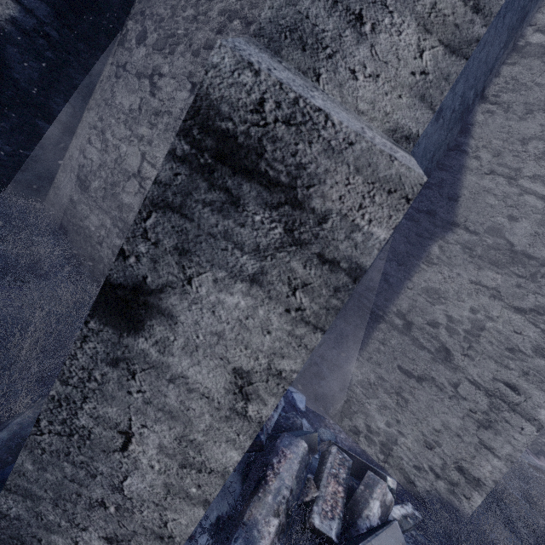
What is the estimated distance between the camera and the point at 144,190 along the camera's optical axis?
3.12 meters

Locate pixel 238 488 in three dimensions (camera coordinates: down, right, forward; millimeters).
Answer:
(1425, -228, 1799)

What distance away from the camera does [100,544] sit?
3.00ft

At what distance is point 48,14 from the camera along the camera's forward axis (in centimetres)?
347

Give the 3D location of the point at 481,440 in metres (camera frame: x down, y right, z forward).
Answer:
(1.98, 2.46, 3.21)

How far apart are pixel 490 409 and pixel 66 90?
704 centimetres

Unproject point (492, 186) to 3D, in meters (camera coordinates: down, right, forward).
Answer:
(-1.12, 2.84, 3.52)

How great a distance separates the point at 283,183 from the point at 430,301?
3.69 m

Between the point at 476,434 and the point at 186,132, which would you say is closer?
the point at 186,132

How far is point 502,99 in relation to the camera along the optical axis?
3.60 metres

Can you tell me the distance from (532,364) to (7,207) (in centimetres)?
669

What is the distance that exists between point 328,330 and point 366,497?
6.80ft

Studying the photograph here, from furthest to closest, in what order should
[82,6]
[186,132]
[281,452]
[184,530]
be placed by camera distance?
[82,6] > [281,452] > [184,530] > [186,132]

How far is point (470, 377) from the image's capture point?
11.0 ft

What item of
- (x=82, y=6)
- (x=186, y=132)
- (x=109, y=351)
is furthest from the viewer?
(x=82, y=6)

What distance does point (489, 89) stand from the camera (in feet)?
12.1

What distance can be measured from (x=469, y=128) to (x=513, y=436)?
12.8 ft

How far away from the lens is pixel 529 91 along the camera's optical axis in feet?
11.4

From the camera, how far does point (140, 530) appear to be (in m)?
0.90

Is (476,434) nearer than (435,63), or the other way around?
(435,63)

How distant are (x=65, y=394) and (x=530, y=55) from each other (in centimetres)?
575

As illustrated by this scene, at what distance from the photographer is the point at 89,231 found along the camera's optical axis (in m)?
3.58
